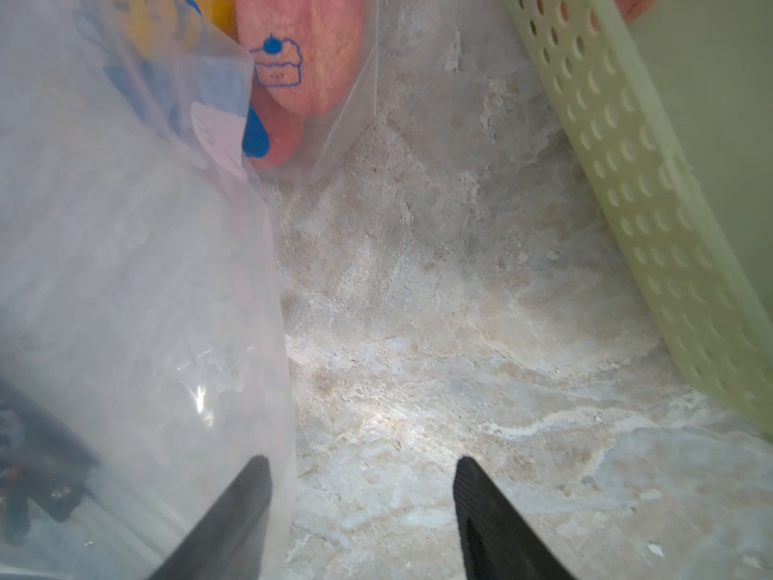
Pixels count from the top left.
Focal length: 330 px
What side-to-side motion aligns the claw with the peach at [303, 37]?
Best guess: 30 millimetres to the left.
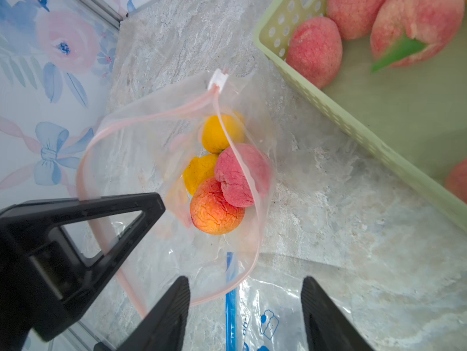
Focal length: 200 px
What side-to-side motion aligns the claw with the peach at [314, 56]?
Best guess: 71 millimetres to the right.
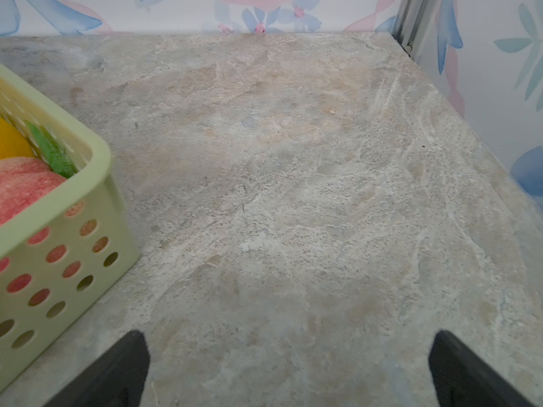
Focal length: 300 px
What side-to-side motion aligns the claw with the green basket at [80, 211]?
Best guess: 92 millimetres to the left.
